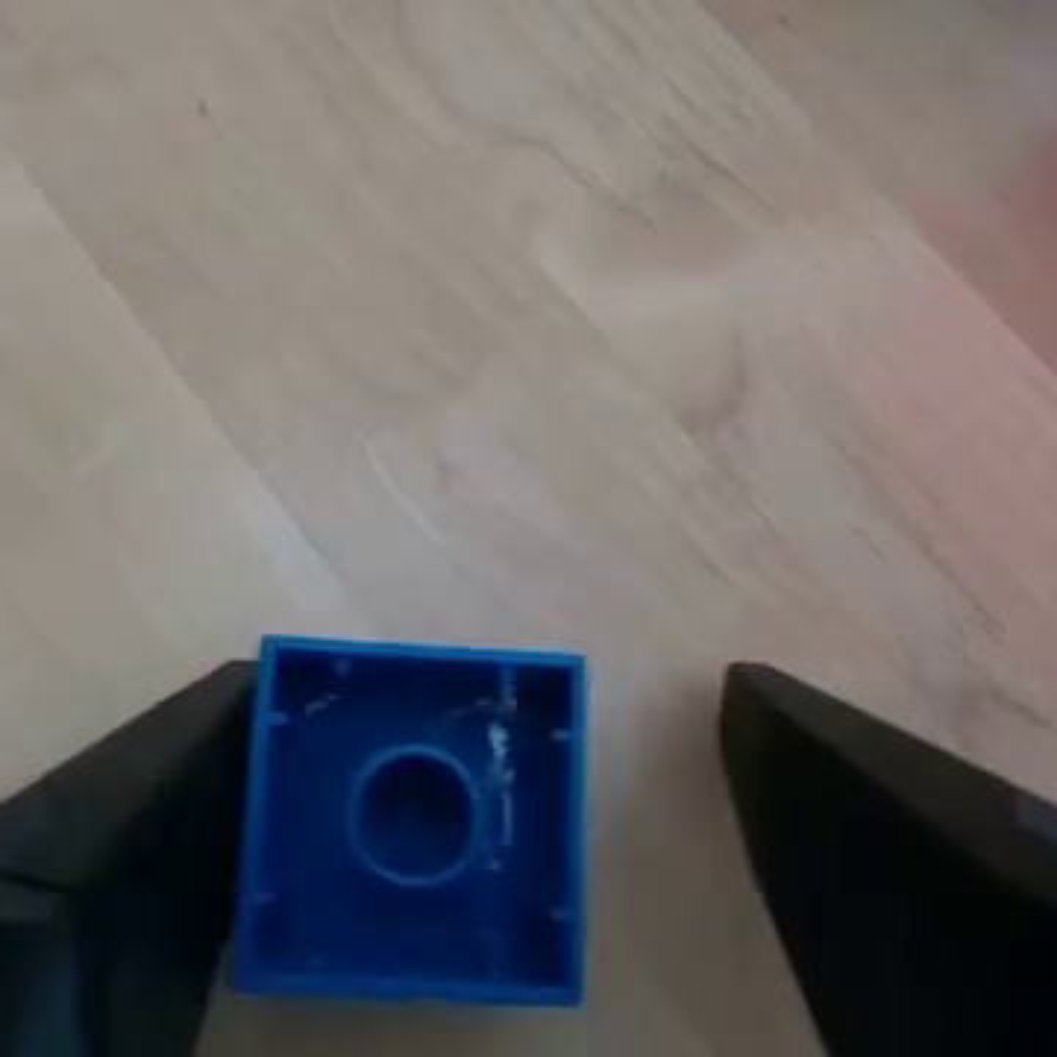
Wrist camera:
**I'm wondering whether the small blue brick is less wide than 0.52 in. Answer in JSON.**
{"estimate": false}

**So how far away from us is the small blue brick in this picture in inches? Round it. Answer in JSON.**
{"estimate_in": 4}

